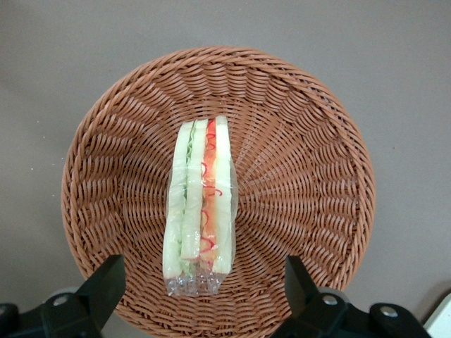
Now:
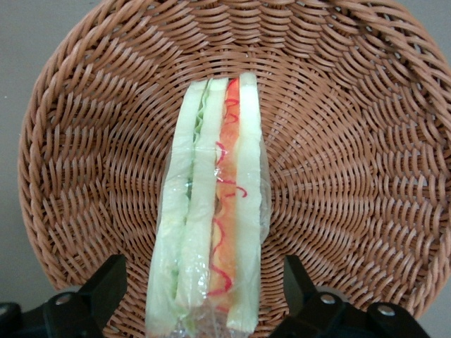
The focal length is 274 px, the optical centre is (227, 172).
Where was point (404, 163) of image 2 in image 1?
[332, 172]
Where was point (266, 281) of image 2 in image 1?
[244, 266]
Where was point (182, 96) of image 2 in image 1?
[176, 132]
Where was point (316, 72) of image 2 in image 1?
[269, 112]
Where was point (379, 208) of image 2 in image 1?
[322, 206]
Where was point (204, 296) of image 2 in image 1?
[198, 252]
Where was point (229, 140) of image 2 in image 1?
[209, 161]
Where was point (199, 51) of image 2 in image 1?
[187, 101]
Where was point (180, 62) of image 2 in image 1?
[174, 109]
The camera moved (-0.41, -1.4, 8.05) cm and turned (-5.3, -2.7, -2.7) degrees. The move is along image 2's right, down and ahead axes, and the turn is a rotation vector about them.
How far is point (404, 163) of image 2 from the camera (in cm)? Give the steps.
Match in image 1: (332, 172)
Lens distortion: small
Corrected for the turn = (332, 172) rotated by (5.3, 2.7, 2.7) degrees = (348, 152)
Shift in x = 348 - 404 = -56 px
Pixels from centre = 348 - 227 = 121 px
Depth = (focal length * move right - pixels from centre * move ahead) / shift = (274 * (-0.41) - 121 * 8.05) / (-56) = (-112.34 - 974.05) / (-56) = -1086.39 / (-56) = 19.4 cm
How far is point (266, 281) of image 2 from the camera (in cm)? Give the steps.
Match in image 1: (244, 266)
Lens distortion: small
Corrected for the turn = (244, 266) rotated by (5.3, 2.7, 2.7) degrees = (253, 240)
Shift in y = 240 - 281 = -41 px
Pixels from centre = 240 - 172 = 68 px
Depth = (focal length * move down - pixels from centre * move ahead) / shift = (274 * (-1.4) - 68 * 8.05) / (-41) = (-383.6 - 547.4) / (-41) = -931 / (-41) = 22.7 cm
